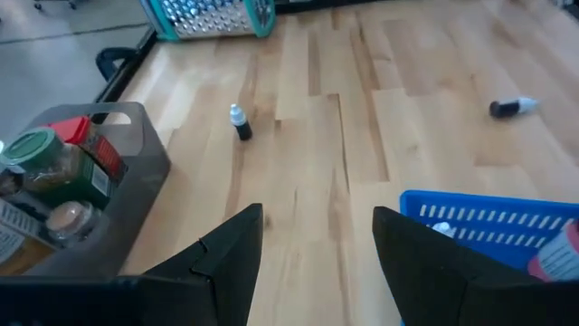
Operator: how much do we shift the wrist sideways to center the fingers on the small bottle at (238, 118)
Tell me briefly.
Robot: For the small bottle at (238, 118): 7.6 cm left.
Operator: How far must the end effector move forward until its tips are level with the small bottle at (238, 118)? Tell me briefly.
Robot: Around 25.6 cm forward.
